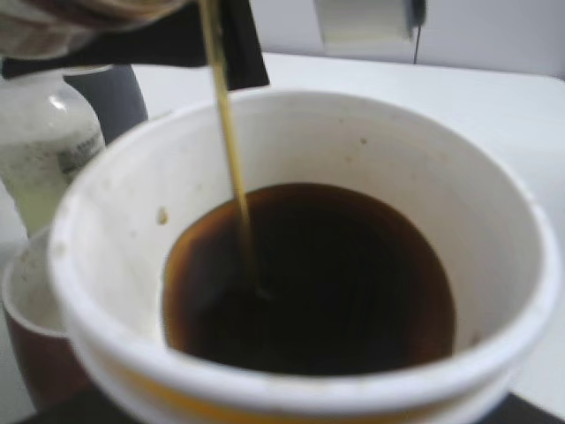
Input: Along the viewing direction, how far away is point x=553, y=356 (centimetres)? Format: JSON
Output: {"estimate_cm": 23.1}
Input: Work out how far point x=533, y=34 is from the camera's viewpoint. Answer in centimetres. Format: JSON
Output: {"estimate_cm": 55.4}
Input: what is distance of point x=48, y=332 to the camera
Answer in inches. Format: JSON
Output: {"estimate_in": 5.7}
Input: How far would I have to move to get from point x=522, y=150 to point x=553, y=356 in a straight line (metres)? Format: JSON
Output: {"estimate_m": 0.222}
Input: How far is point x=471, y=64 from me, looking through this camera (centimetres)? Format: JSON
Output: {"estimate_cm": 59.4}
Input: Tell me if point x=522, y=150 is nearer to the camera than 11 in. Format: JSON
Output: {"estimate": false}
